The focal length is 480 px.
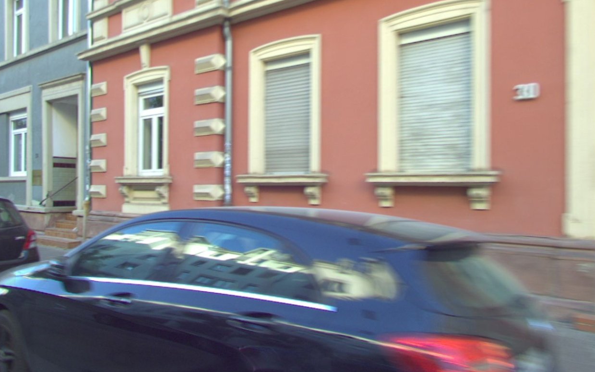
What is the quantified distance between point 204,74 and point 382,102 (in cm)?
321

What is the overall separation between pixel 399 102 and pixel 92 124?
22.0 feet

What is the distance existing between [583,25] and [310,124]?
3.44 m

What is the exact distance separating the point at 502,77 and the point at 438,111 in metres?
0.82

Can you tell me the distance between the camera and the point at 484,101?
19.0 ft

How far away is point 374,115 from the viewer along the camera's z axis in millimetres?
6536

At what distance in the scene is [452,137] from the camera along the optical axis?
6140mm

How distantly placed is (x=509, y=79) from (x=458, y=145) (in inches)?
36.0

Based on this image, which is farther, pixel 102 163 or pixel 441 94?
pixel 102 163

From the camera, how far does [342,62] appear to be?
22.3 ft

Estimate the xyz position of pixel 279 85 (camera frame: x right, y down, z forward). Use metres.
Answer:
(-0.29, -1.55, 7.63)

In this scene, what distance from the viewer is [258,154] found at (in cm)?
766

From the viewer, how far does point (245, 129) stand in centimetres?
777

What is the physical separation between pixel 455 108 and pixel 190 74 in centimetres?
445

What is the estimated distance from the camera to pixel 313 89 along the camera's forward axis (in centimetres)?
708

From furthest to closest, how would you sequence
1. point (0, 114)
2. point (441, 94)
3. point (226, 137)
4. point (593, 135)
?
point (0, 114) > point (226, 137) > point (441, 94) > point (593, 135)

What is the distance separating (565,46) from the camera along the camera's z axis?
5.35 metres

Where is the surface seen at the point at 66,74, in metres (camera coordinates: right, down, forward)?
(-5.39, -2.54, 10.63)

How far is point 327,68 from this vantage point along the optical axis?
22.8ft

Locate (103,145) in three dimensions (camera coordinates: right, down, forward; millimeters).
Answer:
(-4091, -834, 9688)

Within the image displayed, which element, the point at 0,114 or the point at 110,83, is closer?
the point at 110,83

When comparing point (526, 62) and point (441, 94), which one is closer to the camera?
point (526, 62)

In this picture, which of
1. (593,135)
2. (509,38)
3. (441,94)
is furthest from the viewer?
(441,94)
